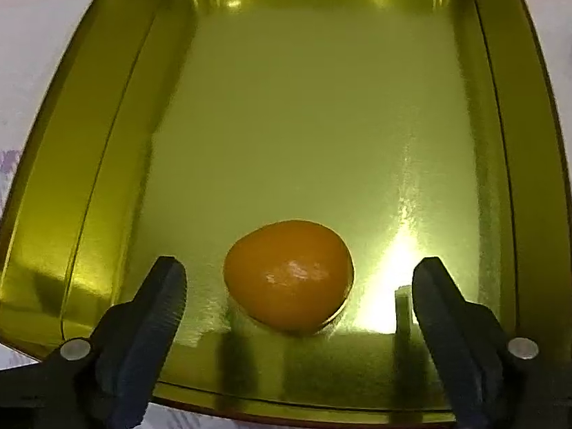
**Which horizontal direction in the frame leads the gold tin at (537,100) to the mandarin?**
left

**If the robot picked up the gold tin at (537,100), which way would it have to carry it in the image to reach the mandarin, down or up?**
down

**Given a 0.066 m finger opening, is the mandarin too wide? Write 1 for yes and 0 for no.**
0

